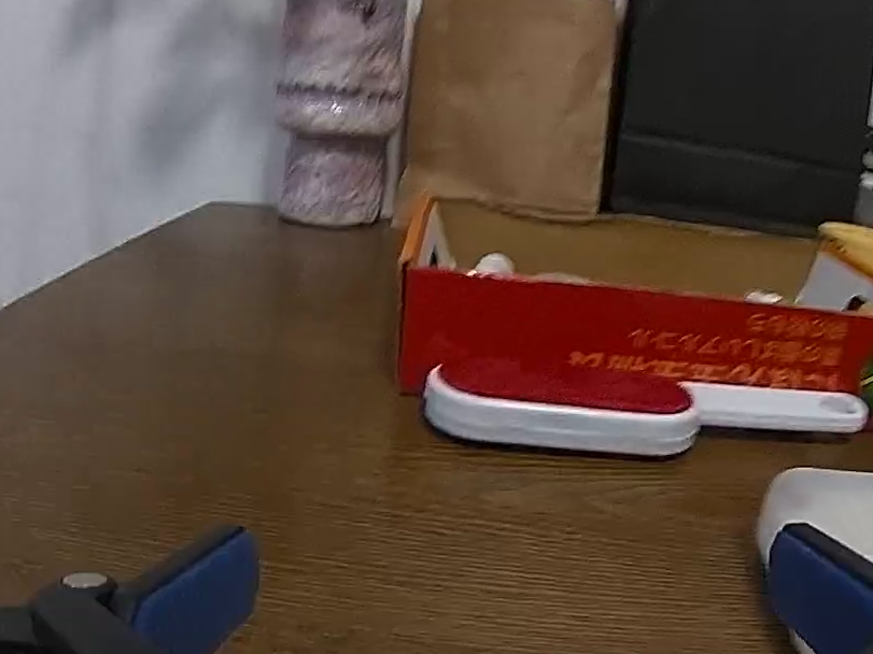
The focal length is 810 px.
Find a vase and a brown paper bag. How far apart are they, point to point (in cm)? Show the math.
Vase: pixel (343, 80), depth ≈ 73.5 cm
Brown paper bag: pixel (510, 65), depth ≈ 78.8 cm
Gap across the image ≈ 16.3 cm
Depth gap = 78.8 - 73.5 = 5.3 cm
Total distance = √(gap across the image² + depth gap²) = √(16.3² + 5.3²) = 17.1 cm
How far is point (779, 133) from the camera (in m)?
0.75
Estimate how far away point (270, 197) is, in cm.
89.7
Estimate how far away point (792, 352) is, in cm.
42.1
